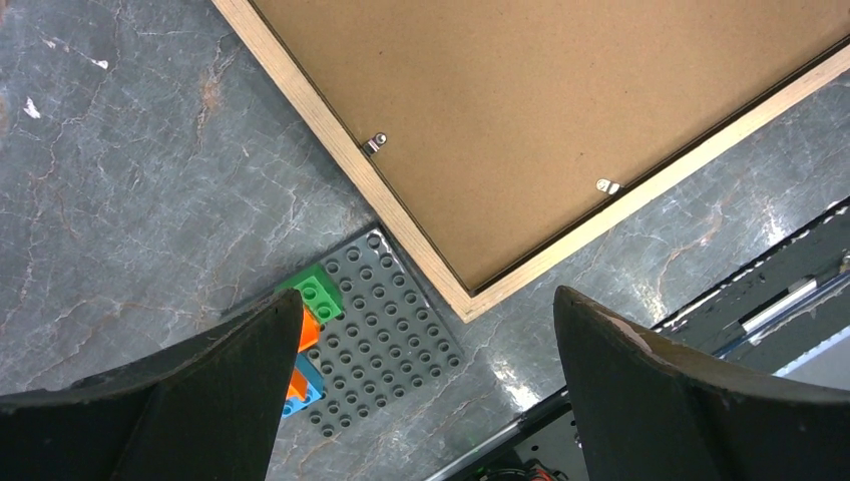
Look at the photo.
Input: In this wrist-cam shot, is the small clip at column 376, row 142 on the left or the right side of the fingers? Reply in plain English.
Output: I'd say left.
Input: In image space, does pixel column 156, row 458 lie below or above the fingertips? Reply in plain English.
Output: Pixel column 156, row 458 appears below the fingertips in the photo.
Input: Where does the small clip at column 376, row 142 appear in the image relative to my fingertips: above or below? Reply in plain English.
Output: In the image, the small clip at column 376, row 142 is above the fingertips.
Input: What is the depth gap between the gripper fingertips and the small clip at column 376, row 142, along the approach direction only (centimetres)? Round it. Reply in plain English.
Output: 13 centimetres ahead.
